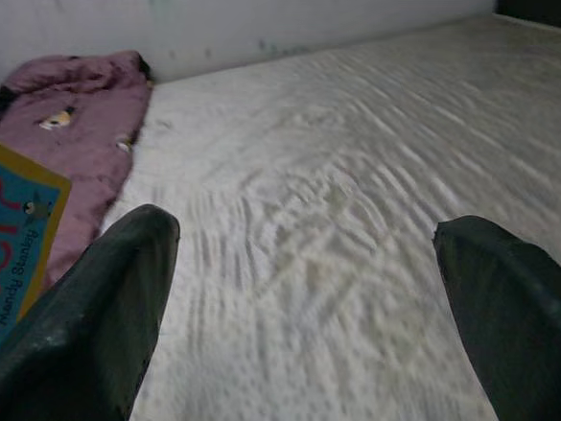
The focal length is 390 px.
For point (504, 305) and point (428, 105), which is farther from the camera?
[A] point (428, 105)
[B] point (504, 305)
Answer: A
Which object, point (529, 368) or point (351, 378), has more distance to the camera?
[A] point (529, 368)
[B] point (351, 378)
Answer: B
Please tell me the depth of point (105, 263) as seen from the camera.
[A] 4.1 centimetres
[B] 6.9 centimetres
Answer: B
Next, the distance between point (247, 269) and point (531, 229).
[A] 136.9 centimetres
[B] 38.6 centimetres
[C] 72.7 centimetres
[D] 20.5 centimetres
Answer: B
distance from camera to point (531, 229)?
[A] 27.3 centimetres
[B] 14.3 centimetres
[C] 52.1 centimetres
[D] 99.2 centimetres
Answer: C
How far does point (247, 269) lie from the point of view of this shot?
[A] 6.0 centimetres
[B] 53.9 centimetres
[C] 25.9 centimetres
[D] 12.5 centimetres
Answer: B
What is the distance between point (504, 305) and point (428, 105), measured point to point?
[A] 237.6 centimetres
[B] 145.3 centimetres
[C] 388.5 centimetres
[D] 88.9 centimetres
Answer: D
